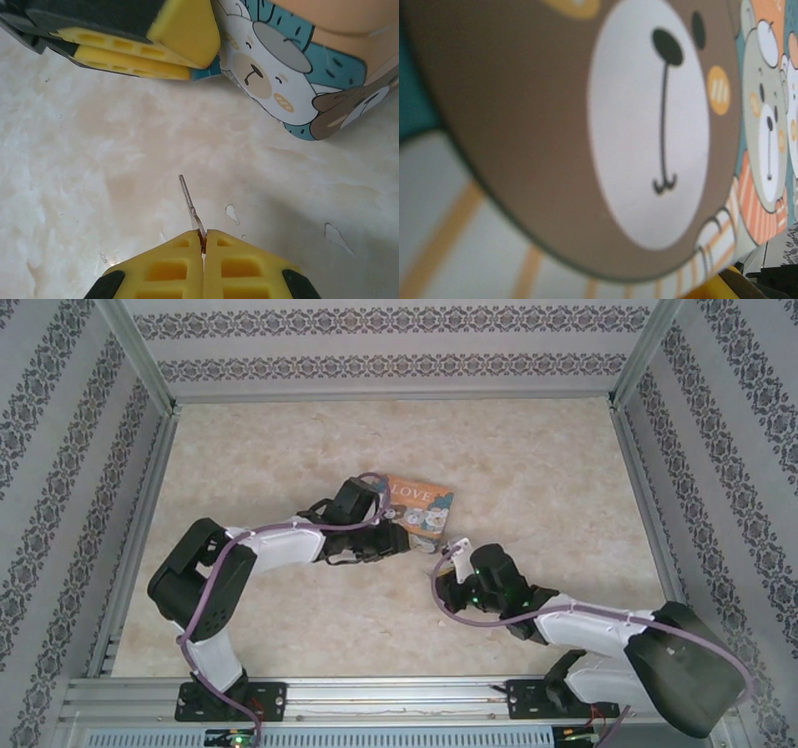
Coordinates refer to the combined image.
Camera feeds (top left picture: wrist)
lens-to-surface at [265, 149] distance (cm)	15
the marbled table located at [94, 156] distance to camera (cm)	19
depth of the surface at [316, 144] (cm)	14
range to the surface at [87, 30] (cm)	8
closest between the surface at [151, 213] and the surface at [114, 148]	surface at [151, 213]
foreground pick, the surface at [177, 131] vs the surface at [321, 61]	surface at [321, 61]
